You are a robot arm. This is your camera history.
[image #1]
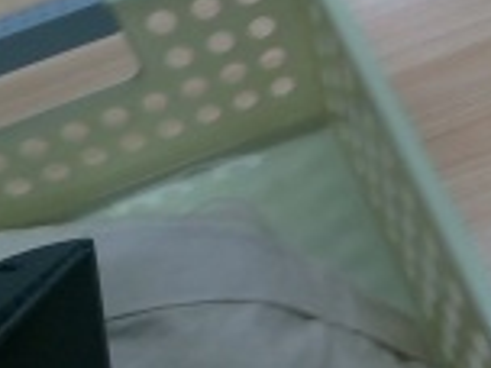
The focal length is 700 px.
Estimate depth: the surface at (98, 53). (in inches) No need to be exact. ~13 in.
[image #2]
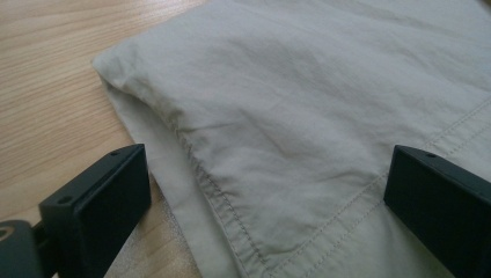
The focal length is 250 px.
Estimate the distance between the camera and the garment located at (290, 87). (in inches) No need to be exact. ~4 in.
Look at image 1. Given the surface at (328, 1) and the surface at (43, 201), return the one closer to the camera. The surface at (328, 1).
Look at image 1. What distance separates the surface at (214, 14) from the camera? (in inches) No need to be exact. ~10 in.
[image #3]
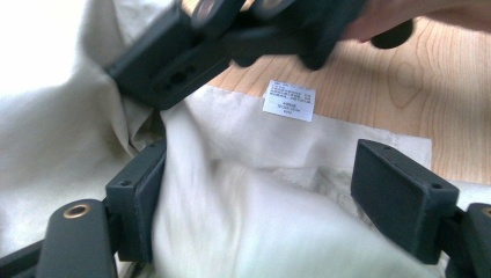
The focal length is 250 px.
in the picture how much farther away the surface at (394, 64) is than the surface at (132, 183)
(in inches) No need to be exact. ~4 in.
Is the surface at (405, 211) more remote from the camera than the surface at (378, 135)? No.
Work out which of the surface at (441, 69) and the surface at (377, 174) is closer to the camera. The surface at (377, 174).
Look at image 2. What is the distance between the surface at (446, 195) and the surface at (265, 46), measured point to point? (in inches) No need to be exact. ~3 in.
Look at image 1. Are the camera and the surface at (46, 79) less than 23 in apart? Yes.
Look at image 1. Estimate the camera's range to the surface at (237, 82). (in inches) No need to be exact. ~10 in.
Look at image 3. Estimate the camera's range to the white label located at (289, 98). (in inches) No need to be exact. ~6 in.
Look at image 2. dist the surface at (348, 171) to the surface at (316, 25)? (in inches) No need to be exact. ~3 in.
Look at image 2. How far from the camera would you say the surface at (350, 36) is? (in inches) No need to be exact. ~5 in.
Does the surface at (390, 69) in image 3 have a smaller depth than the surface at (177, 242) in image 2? No.
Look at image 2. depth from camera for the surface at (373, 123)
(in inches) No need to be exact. ~4 in.
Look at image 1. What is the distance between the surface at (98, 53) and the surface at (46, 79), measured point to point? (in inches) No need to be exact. ~1 in.
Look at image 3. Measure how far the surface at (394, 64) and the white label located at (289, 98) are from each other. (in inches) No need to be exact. ~3 in.
